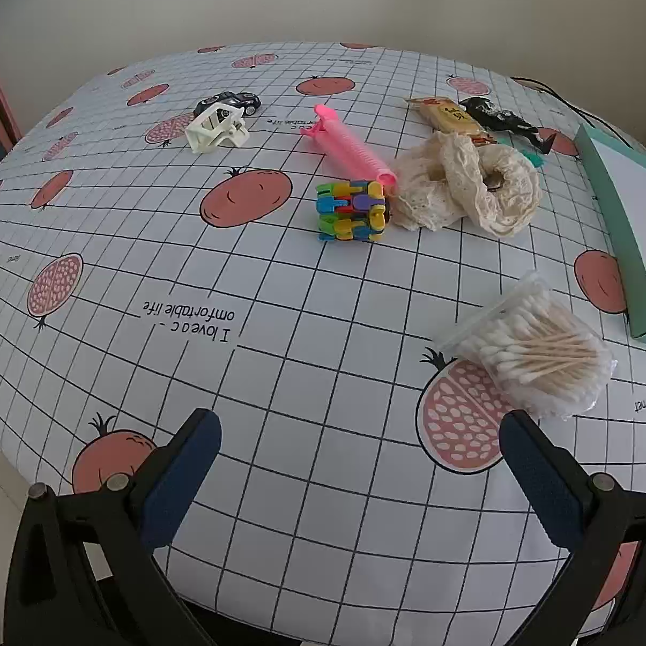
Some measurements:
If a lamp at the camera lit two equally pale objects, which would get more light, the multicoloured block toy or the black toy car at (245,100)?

the multicoloured block toy

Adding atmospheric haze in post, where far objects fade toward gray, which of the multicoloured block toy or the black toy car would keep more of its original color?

the multicoloured block toy

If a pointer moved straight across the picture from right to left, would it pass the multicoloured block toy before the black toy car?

yes

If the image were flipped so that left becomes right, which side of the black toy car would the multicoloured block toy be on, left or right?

left

